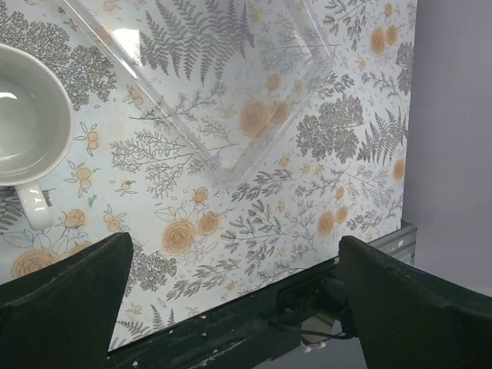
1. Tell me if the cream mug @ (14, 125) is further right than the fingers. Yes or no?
No
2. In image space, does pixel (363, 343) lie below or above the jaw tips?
Below
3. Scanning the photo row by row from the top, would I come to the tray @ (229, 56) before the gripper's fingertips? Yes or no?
Yes
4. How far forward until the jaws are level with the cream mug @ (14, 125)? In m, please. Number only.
0.153
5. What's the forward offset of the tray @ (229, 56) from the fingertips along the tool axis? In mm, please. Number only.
305
